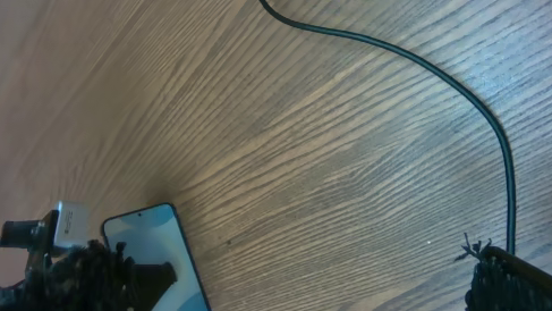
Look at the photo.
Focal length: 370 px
**Question:** how far till the fingertips are even with the blue-screened phone at x=162, y=251
(in millimetres)
**Answer:** 216 mm

**Question:** How far the fingers are from the small white block at x=73, y=224? (in millimetres)
**Answer:** 303 mm

**Question:** What lateral offset do the fingertips have to make up to be aligned with the blue-screened phone at x=162, y=251? (in millimetres)
**Answer:** 142 mm left

